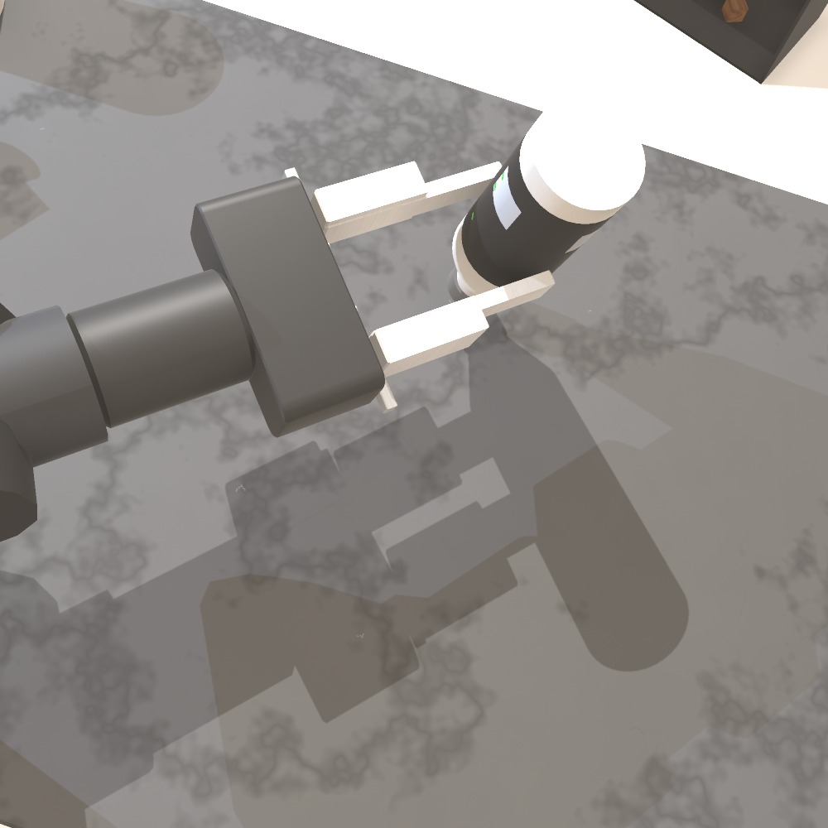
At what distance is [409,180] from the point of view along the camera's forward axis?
53.3 cm

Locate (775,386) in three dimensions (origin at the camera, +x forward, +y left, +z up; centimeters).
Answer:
(65.8, -22.6, 1.7)

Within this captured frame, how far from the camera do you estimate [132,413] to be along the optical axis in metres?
0.477

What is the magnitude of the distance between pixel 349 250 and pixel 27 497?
0.947 ft

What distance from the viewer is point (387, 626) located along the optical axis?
1.878ft

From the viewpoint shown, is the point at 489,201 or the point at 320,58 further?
the point at 320,58

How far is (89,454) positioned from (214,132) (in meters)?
0.235

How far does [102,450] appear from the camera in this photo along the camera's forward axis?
595 millimetres

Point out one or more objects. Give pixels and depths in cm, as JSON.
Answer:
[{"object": "bottle", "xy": [547, 196], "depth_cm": 47.7}]

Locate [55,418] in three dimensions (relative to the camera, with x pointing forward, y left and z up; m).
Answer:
(0.451, 0.154, -0.002)

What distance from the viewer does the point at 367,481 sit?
0.604 meters

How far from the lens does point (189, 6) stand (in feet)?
2.394

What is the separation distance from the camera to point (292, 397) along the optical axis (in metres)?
0.482

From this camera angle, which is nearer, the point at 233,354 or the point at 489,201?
the point at 233,354

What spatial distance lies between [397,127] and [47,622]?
385 mm

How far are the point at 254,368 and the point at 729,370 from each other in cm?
31.6

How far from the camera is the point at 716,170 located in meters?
0.720

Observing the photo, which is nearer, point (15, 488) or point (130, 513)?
point (15, 488)
